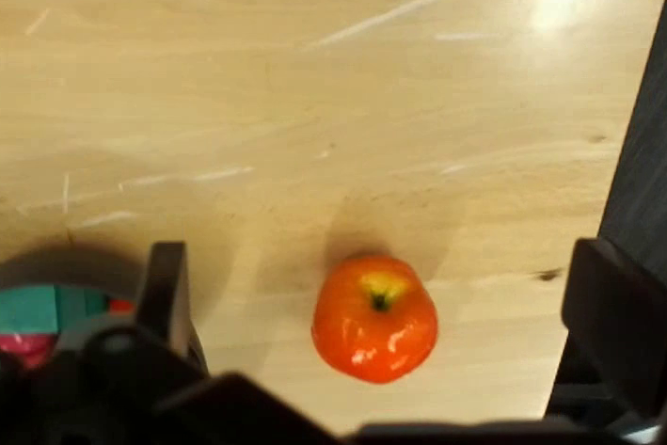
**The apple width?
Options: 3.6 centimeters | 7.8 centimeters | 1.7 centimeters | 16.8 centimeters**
7.8 centimeters

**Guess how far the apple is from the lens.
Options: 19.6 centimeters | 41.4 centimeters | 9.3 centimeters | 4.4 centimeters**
41.4 centimeters

